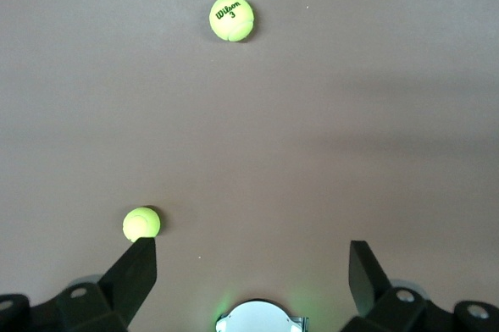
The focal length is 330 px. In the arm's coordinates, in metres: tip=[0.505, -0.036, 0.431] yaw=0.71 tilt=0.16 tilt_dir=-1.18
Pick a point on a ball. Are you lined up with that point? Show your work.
Ball: at (230, 16)
Where the gripper would land: (280, 110)
Gap right in the image ~ -0.070 m
Gap up in the image ~ 0.155 m
Image right, in the arm's axes = (cos(yaw), sin(yaw)) = (cos(0.71), sin(0.71)) = (0.758, 0.652)
Image up, in the arm's axes = (-sin(yaw), cos(yaw)) = (-0.652, 0.758)
Move = gap right * image right + gap up * image up = -0.070 * (0.758, 0.652) + 0.155 * (-0.652, 0.758) = (-0.154, 0.072) m
New position = tip + move = (0.505, -0.036) + (-0.154, 0.072) = (0.351, 0.036) m
Distance to move = sqrt((-0.154)**2 + 0.072**2) = 0.170 m
Lined up (within 0.02 m)? 0.170 >= 0.02, so no
